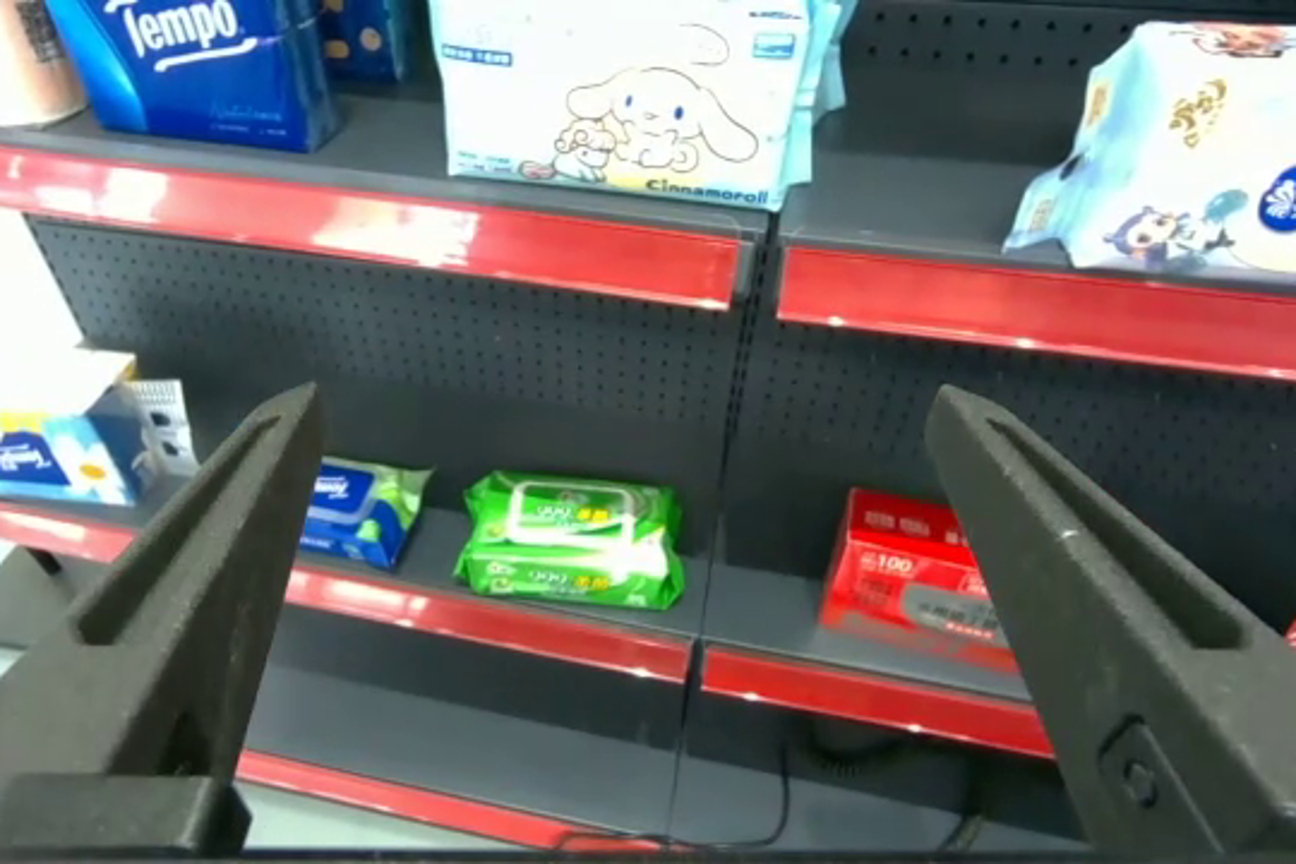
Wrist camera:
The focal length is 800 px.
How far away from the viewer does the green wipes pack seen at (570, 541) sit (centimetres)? The camera is 70.5 centimetres from the green wipes pack seen at (570, 541).
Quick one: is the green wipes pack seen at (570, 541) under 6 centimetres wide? no
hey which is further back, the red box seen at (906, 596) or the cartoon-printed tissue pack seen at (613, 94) The farther one is the red box.
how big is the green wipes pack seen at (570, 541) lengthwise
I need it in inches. around 6.9 inches
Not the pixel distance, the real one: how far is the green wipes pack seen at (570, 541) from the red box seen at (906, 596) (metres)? About 0.289 metres.
